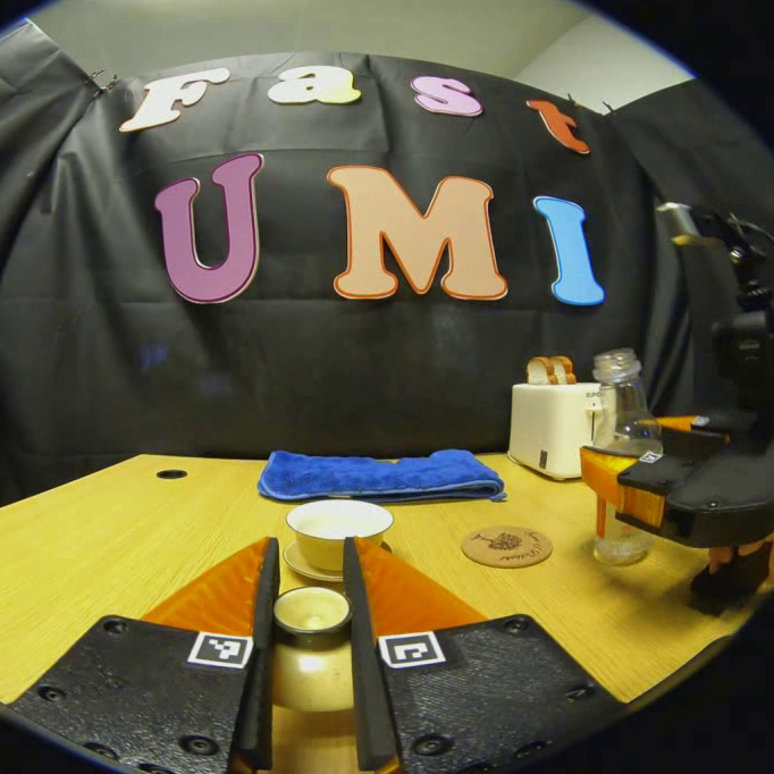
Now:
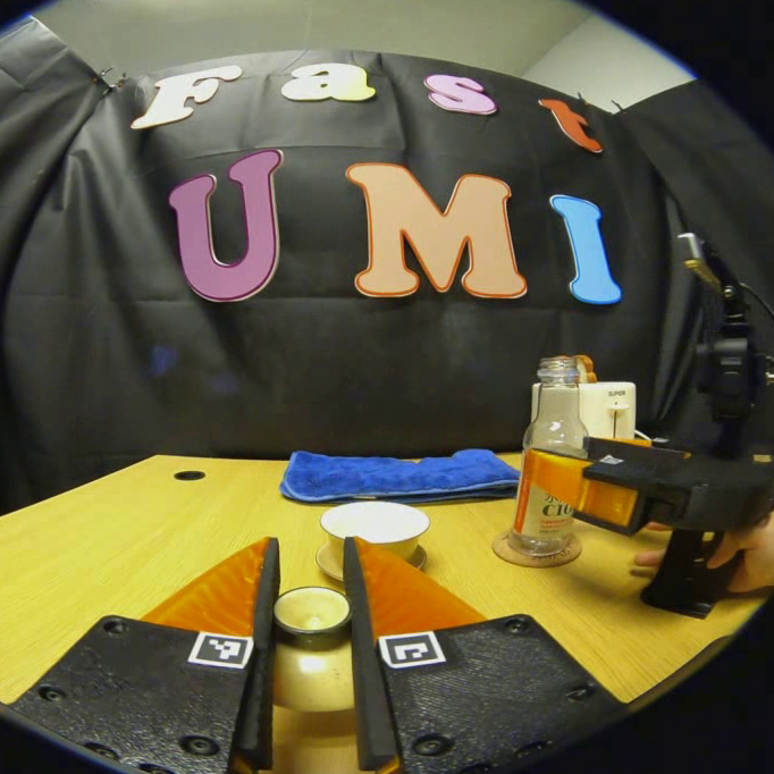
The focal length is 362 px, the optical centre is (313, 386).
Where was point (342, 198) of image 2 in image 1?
[323, 200]
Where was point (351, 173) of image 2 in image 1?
[332, 175]
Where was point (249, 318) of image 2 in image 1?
[230, 319]
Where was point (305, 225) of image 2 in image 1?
[287, 227]
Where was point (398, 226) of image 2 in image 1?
[378, 228]
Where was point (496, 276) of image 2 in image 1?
[476, 278]
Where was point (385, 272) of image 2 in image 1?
[364, 274]
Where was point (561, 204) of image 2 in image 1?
[544, 206]
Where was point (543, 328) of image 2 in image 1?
[523, 329]
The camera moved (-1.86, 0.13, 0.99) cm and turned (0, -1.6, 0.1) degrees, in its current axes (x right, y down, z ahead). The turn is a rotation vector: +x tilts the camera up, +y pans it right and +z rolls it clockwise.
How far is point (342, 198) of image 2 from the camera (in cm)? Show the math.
In image 1: (323, 200)
Lens distortion: too large to triangulate
Estimated depth ≈ 60.0 cm
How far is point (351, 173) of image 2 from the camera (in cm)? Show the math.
In image 1: (332, 175)
Lens distortion: too large to triangulate
Estimated depth ≈ 58.9 cm
